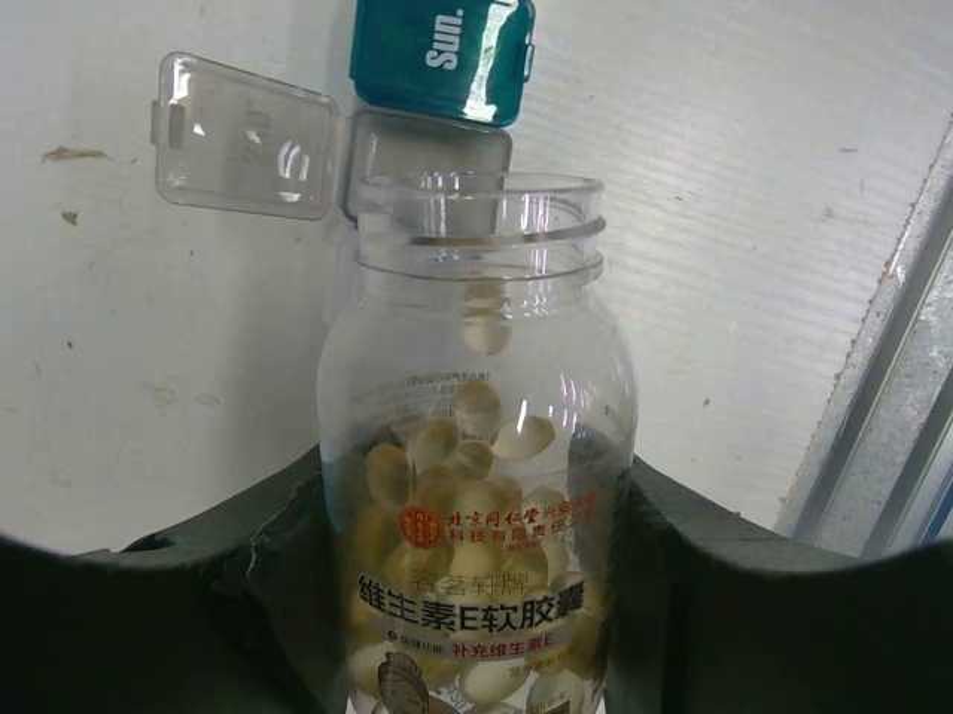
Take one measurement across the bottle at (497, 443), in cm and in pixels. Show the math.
Real size ≈ 4.8 cm
Edge pixels: (320, 443), (632, 443)
Size in pixels = 632 - 320 = 312 px
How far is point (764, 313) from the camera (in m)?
0.18
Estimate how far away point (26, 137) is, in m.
0.15
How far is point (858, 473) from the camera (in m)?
0.20
